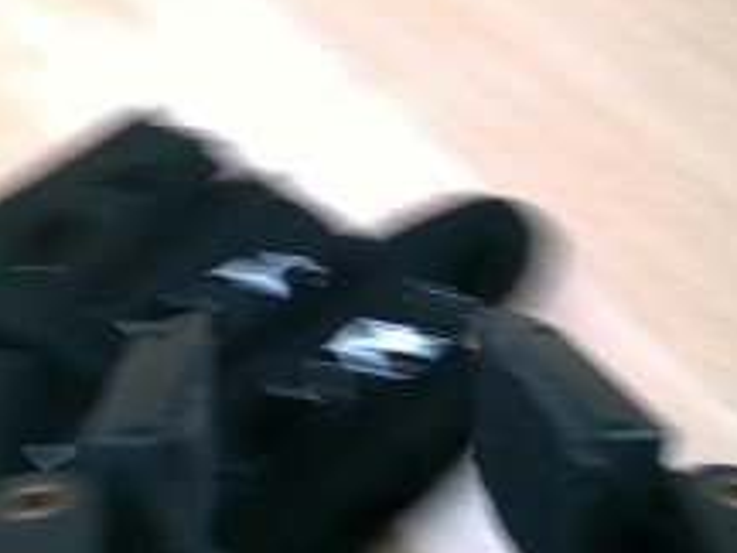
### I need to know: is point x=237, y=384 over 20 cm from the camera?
No.

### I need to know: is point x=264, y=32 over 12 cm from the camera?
Yes.

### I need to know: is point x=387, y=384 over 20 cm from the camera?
No.

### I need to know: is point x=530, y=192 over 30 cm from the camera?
No.

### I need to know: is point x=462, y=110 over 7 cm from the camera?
Yes.

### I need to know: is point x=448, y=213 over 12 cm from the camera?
Yes.

